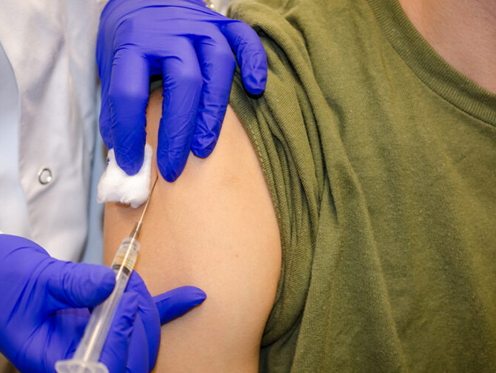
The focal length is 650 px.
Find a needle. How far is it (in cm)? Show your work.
Location: (139, 222)
Opposite edges: (133, 237), (158, 173)
Size in pixels = sqrt((158 - 133)**2 + (237 - 173)**2) = 69 px
Physical size ~ 3.3 cm
Depth = focal length * physical size / size in pixels = 650 * 3.3 / 69 = 31.1 cm
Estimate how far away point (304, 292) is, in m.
0.33
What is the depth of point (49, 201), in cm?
40.3
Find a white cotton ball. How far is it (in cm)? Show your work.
Location: (125, 182)
Opposite edges: (97, 198), (150, 168)
Size in pixels = sqrt((150 - 97)**2 + (198 - 168)**2) = 61 px
Physical size ~ 3.0 cm
Depth = focal length * physical size / size in pixels = 650 * 3.0 / 61 = 32.0 cm
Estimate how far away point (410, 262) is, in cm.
34.1
